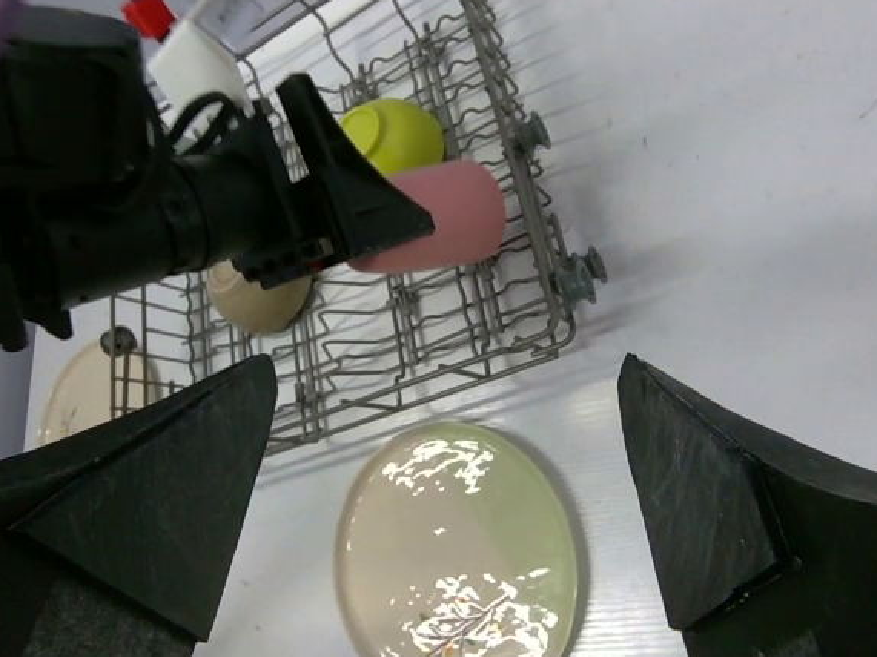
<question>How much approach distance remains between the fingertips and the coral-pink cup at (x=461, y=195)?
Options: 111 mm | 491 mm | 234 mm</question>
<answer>234 mm</answer>
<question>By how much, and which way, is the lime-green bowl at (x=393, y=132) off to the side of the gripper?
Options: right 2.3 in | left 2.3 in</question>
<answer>left 2.3 in</answer>
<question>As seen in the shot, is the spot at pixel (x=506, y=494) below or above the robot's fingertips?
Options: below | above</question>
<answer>below</answer>
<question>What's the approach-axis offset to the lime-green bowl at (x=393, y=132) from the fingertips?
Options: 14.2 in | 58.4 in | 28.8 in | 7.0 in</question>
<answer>14.2 in</answer>
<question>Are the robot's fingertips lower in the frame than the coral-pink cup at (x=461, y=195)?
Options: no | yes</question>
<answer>yes</answer>
